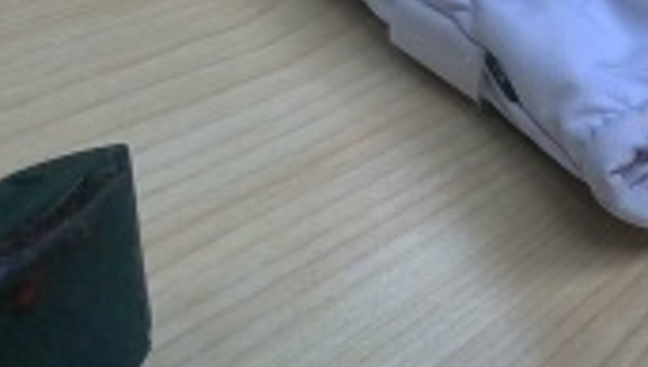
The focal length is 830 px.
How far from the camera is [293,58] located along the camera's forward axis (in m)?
0.19

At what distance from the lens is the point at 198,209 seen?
6.38 inches

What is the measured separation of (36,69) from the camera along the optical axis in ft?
0.62

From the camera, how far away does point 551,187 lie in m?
0.17

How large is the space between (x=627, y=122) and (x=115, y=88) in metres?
0.11

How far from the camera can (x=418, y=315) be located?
0.14 m

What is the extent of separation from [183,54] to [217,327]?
0.07m

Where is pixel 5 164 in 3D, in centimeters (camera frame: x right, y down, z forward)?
(-6.0, -0.4, 17.0)

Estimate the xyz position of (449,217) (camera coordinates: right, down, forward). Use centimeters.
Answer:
(2.5, 0.7, 16.1)

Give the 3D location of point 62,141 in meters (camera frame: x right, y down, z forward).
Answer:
(-0.051, -0.009, 0.175)

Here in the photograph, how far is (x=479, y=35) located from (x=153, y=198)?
0.07 metres

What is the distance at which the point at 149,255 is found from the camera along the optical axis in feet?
0.51

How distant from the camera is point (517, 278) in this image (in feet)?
0.49

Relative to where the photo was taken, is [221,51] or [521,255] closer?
[521,255]

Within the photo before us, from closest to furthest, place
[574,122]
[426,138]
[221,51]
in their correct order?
[574,122] → [426,138] → [221,51]

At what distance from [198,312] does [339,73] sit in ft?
0.23

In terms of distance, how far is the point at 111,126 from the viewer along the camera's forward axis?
17.8 centimetres

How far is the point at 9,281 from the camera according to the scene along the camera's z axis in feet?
0.23

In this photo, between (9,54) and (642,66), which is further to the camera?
(9,54)

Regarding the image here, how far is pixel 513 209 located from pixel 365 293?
3.6 cm

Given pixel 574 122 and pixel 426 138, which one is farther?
pixel 426 138

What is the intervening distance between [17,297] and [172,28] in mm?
138

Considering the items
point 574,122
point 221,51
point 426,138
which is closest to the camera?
point 574,122
